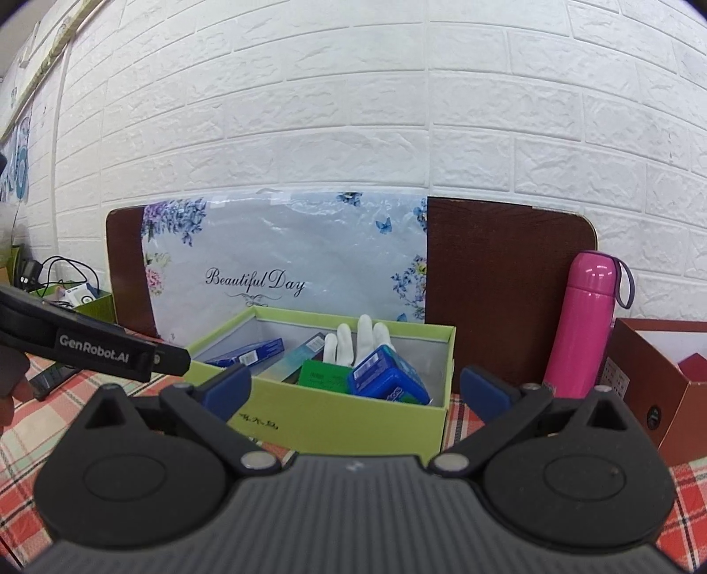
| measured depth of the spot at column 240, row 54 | 40.2 centimetres. |
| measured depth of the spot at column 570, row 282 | 30.8 centimetres. |
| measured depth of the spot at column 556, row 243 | 33.2 centimetres. |
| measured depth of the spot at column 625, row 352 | 29.6 centimetres. |
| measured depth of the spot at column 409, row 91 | 35.7 centimetres. |
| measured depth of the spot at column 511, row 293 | 36.1 centimetres. |
